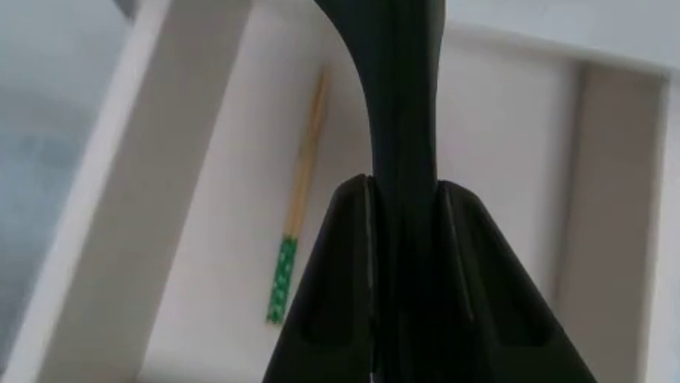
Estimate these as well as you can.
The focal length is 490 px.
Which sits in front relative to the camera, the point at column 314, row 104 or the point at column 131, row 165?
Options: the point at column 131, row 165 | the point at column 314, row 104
the point at column 131, row 165
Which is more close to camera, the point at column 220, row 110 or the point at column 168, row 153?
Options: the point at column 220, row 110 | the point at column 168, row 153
the point at column 168, row 153
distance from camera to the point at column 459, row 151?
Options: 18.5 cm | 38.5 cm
38.5 cm
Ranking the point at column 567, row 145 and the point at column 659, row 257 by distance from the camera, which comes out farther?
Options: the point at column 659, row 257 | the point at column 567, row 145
the point at column 567, row 145
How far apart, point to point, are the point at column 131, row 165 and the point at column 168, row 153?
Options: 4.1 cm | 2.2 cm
4.1 cm
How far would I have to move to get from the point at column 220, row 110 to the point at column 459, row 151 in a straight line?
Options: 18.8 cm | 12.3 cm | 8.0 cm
18.8 cm
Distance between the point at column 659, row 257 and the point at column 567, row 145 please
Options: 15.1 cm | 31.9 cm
15.1 cm
